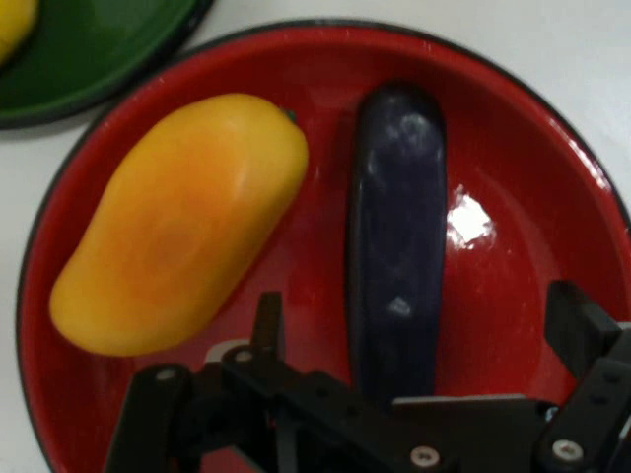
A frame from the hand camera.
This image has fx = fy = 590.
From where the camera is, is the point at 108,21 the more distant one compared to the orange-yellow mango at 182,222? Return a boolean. True
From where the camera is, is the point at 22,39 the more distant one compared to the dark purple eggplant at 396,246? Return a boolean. True
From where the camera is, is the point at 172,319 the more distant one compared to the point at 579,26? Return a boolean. False
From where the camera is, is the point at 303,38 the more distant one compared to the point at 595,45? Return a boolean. False
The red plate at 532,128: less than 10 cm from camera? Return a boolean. False
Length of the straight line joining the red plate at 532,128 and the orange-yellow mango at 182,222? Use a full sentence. A string stretched from the red plate at 532,128 to the orange-yellow mango at 182,222 would measure 13.3 cm.
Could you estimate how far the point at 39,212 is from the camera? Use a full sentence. The estimated depth of the point at 39,212 from the camera is 22.5 cm.
